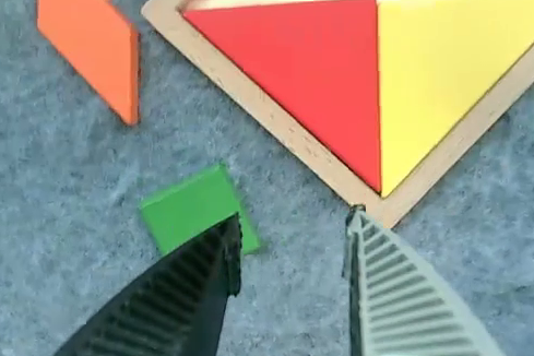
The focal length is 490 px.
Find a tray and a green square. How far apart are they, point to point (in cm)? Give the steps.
Tray: at (261, 96), depth ~ 18.0 cm
Green square: at (197, 211), depth ~ 18.6 cm
Offset in the image plane ~ 4.9 cm
Depth offset = 18.6 - 18.0 = 0.6 cm
Straight-line distance = sqrt(offset in the image plane**2 + depth offset**2) = sqrt(4.9**2 + 0.6**2) = 4.9 cm
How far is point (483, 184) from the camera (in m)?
0.187
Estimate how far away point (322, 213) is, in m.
0.192
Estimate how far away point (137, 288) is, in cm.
9.9
